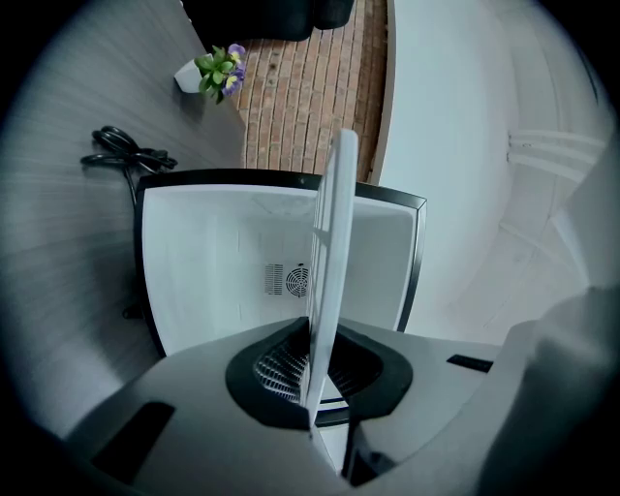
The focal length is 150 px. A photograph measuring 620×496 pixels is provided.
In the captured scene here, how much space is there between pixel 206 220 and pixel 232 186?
236mm

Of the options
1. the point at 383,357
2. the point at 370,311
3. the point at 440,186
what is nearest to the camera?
the point at 383,357

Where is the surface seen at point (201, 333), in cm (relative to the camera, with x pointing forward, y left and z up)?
(29.3, 28.1, -22.5)

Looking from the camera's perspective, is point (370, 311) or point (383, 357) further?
point (370, 311)

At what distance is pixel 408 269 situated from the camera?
0.196 meters

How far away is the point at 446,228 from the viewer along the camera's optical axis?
728mm

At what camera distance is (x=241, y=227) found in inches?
14.19

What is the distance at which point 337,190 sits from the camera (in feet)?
0.209

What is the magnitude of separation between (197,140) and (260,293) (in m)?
0.450

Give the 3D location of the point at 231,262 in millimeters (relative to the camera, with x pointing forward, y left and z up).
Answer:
(368, 217, -41)

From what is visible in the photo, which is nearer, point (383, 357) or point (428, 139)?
point (383, 357)

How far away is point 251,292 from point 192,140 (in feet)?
1.416

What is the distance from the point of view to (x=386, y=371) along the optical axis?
4.6cm

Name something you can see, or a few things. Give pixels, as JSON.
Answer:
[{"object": "shelf", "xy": [329, 253]}]

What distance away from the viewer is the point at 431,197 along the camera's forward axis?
648 millimetres

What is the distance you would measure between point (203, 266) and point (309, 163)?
648mm

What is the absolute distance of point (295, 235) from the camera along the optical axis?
0.384 meters

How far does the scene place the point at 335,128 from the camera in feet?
1.982
